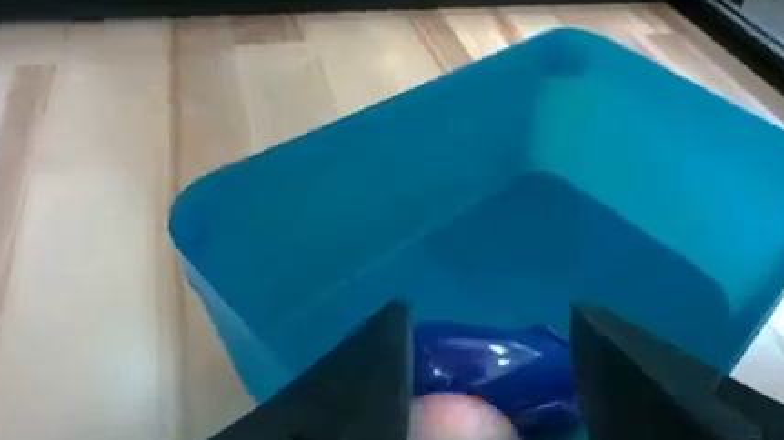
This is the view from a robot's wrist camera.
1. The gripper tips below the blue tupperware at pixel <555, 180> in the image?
yes
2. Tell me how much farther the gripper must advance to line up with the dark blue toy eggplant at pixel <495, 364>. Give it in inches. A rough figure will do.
2
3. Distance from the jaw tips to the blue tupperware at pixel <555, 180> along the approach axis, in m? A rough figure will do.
0.17
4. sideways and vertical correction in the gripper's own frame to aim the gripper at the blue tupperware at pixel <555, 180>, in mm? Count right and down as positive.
[38, 22]
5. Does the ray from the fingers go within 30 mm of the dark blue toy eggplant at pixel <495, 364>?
no
